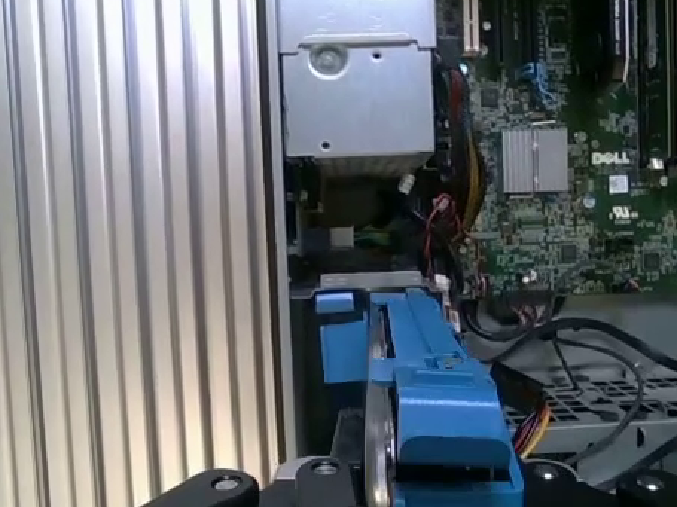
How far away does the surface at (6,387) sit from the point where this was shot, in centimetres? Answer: 41.7 centimetres
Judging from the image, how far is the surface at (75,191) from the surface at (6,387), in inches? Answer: 5.7 inches
